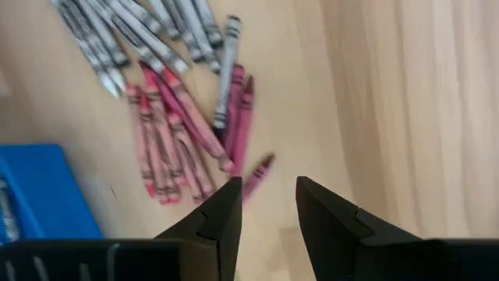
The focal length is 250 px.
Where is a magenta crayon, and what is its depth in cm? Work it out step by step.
Location: (215, 149)
Edges: (164, 69), (230, 172)
Apparent size = √((230 − 164)² + (172 − 69)²) = 122 px
Actual size ≈ 9.1 cm
Distance = focal length × actual size ÷ apparent size = 250 × 9.1 ÷ 122 = 18.6 cm
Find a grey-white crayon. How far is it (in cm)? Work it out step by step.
Location: (235, 26)
Edges: (217, 128), (235, 17)
Apparent size = √((235 − 217)² + (128 − 17)²) = 112 px
Actual size ≈ 8.0 cm
Distance = focal length × actual size ÷ apparent size = 250 × 8.0 ÷ 112 = 17.9 cm
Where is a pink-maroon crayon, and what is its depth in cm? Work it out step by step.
Location: (238, 69)
Edges: (227, 153), (239, 65)
Apparent size = √((239 − 227)² + (153 − 65)²) = 89 px
Actual size ≈ 6.7 cm
Distance = focal length × actual size ÷ apparent size = 250 × 6.7 ÷ 89 = 18.8 cm
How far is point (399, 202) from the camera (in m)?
0.207
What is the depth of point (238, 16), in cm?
18.0
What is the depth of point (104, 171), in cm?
21.4
